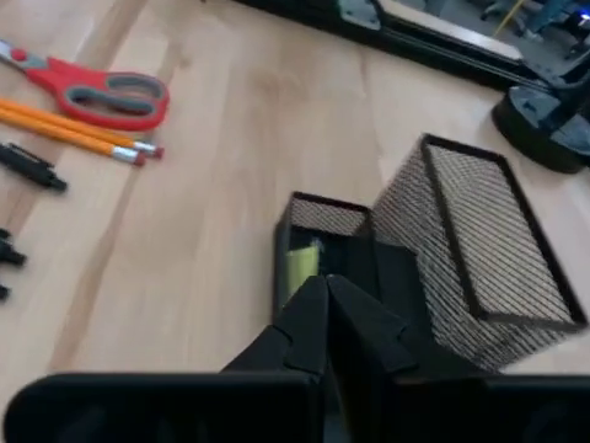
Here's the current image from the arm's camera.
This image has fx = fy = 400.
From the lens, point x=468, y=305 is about 6.0 inches away.
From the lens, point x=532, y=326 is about 6.1 inches away.
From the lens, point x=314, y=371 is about 2.3 inches away.
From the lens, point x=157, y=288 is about 8.4 inches away.
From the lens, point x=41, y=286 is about 7.6 inches away.
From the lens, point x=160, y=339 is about 7.8 inches away.
